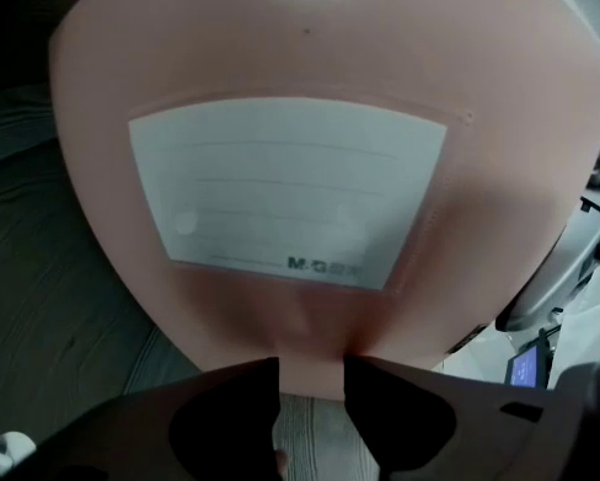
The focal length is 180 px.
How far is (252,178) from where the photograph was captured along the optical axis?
43 mm

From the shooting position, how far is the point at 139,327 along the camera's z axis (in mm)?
198

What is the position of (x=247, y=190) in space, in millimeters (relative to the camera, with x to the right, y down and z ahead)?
(-13, -12, 45)

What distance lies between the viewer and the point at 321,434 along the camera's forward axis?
0.136 meters

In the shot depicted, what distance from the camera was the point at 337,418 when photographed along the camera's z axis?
0.497ft

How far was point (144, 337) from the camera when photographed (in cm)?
20.3

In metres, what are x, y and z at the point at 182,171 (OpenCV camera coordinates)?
(-0.030, -0.018, 0.043)

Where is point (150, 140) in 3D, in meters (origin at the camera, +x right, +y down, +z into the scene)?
(-0.038, -0.027, 0.039)

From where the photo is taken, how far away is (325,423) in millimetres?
147

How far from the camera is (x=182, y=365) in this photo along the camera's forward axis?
19.4 cm

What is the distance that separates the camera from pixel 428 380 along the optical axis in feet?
0.132

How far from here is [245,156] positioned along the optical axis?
0.130 feet
